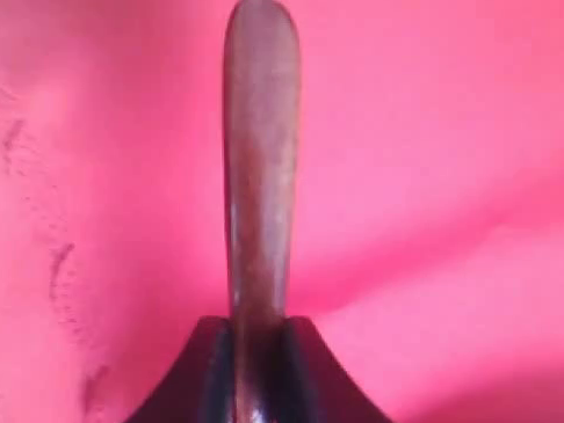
### depth from camera for point [472, 163]
Give it in centimetres.
15.9 cm.

### Determine the distance from point [71, 190] to point [472, 163]. Give it in centimetres.
11.2 cm.

### Report the point-to-point distance between point [384, 256] and point [65, 326]. Give it in centimetres.
9.5 cm.

### how far away is point [561, 357] from the camera in this shot
Give it in centimetres.
16.7 cm.

